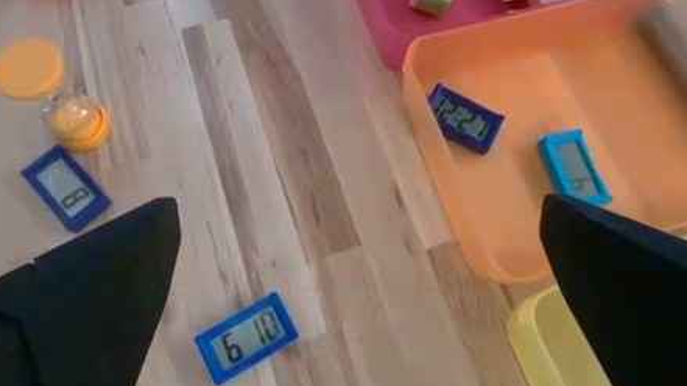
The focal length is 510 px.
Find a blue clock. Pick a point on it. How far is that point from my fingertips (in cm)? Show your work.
Where the fingertips would meet: at (370, 213), depth ~ 10.9 cm
Blue clock: at (256, 332), depth ~ 34.2 cm
Ahead = object depth - fingertip depth = 34.2 - 10.9 = 23.3 cm
Right of the fingertips ~ -5.5 cm
Down from the fingertips ~ 12.1 cm
Total distance = sqrt(ahead**2 + right**2 + down**2) = sqrt(23.3**2 + (-5.5)**2 + 12.1**2) = 26.8 cm
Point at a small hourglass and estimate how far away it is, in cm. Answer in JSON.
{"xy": [27, 66], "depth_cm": 32.0}
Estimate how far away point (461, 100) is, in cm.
41.7
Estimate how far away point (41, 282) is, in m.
0.07
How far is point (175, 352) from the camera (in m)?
0.34
